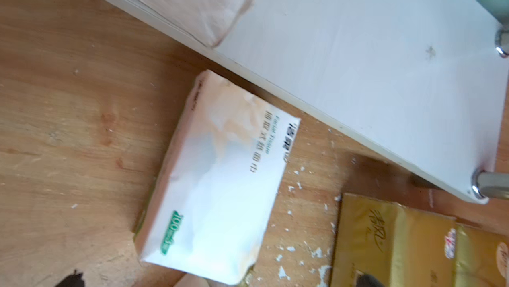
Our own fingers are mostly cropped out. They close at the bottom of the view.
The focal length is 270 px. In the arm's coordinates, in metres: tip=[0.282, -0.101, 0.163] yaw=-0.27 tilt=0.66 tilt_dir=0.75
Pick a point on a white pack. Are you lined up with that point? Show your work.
White pack: pixel (201, 227)
Where the gripper would land if lowered vertically: (164, 225)
Error right in the picture ≈ 0.027 m
Error up in the picture ≈ -0.004 m
Picture right, in the arm's axes = (cos(yaw), sin(yaw)) = (cos(-0.27), sin(-0.27)) = (0.964, -0.267)
Picture up, in the arm's axes = (-sin(yaw), cos(yaw)) = (0.267, 0.964)
Move = error right × picture right + error up × picture up = 0.027 × (0.964, -0.267) + (-0.004) × (0.267, 0.964) = (0.025, -0.011) m
Target = tip + move = (0.282, -0.101) + (0.025, -0.011) = (0.307, -0.112) m
Distance to move = √(0.025² + (-0.011)²) = 0.027 m
Lined up (within 0.02 m)? 0.027 ≥ 0.02, so no
